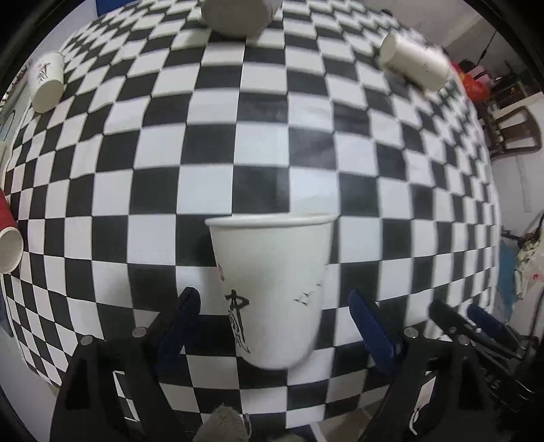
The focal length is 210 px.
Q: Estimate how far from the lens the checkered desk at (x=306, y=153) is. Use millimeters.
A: 157
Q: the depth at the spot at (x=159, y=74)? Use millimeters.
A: 140
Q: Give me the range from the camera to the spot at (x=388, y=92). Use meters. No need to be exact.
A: 0.18
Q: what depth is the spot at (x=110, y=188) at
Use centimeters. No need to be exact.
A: 13
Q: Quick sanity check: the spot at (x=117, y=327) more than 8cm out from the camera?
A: yes
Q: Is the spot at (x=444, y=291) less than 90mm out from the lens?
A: no
